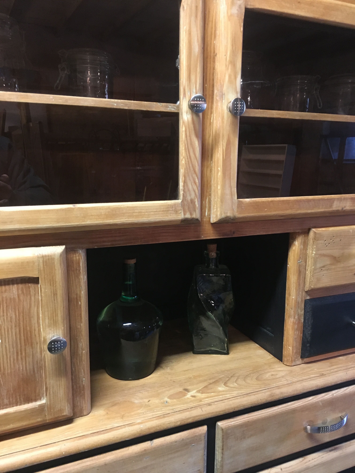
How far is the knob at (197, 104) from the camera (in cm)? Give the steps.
Edge pixels: (197, 93), (197, 113)
Physical span ≈ 3.3 cm
Apparent span = 113 − 93 = 20 px
Focal length ≈ 400 px
Distance from the camera = focal length × physical span ÷ apparent span = 400 × 3.3 ÷ 20 = 66.0 cm
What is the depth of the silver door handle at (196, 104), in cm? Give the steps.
Edge pixels: (197, 93), (197, 113)
Physical span ≈ 3.3 cm
Apparent span = 113 − 93 = 20 px
Distance from the camera = focal length × physical span ÷ apparent span = 400 × 3.3 ÷ 20 = 66.0 cm
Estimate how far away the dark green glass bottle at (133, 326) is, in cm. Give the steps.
Edge pixels: (135, 258), (115, 378)
Physical span ≈ 26.7 cm
Apparent span = √((135 − 115)² + (378 − 258)²) = 122 px
Distance from the camera = focal length × physical span ÷ apparent span = 400 × 26.7 ÷ 122 = 87.5 cm
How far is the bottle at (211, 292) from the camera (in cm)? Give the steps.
Edge pixels: (211, 243), (211, 353)
Physical span ≈ 27.1 cm
Apparent span = 353 − 243 = 110 px
Distance from the camera = focal length × physical span ÷ apparent span = 400 × 27.1 ÷ 110 = 98.5 cm
